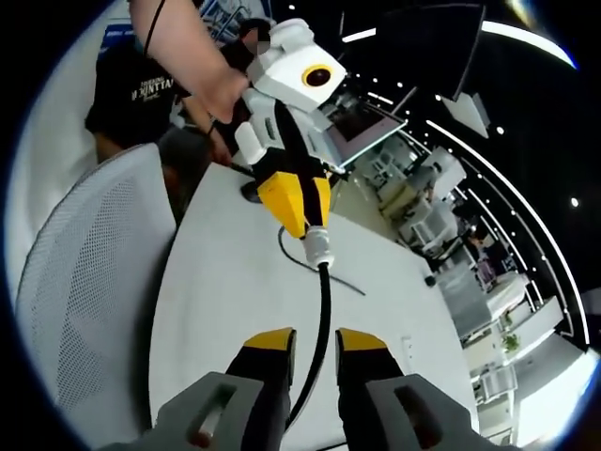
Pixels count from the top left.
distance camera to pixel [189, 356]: 191 millimeters
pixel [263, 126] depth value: 135 millimeters
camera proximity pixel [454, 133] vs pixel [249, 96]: pixel [249, 96]
